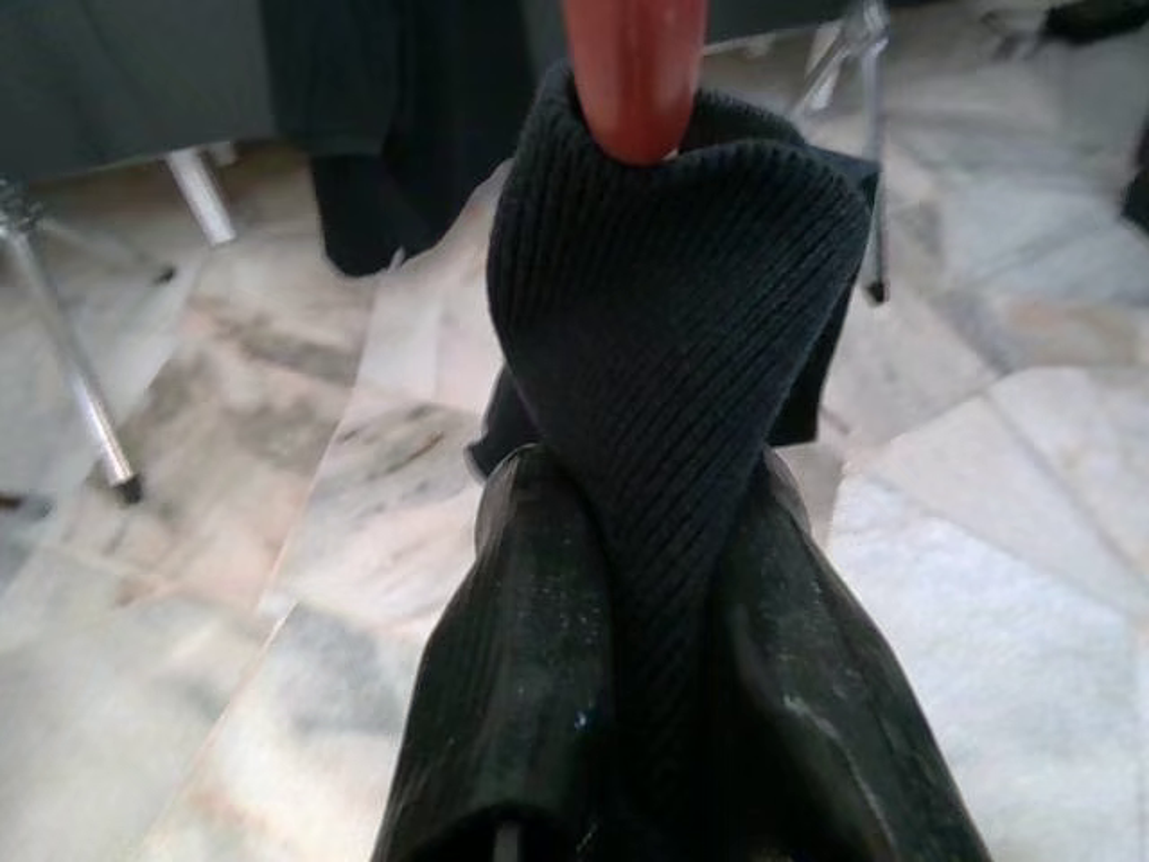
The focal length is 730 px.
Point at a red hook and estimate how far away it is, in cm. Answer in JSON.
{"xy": [638, 74], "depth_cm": 5.8}
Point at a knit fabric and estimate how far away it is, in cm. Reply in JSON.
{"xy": [683, 306], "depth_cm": 6.7}
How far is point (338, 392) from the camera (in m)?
1.02
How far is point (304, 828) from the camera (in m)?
0.70
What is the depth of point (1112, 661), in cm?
75.9
